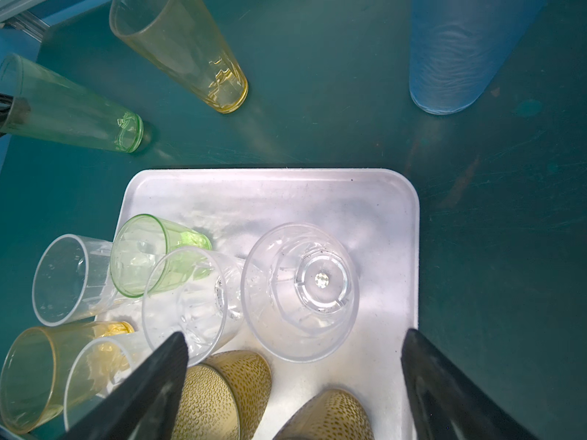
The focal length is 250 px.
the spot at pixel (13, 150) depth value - 0.499 meters
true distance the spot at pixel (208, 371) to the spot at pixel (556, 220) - 0.298 meters
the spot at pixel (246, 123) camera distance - 0.318 meters
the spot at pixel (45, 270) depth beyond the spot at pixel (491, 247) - 0.050 meters
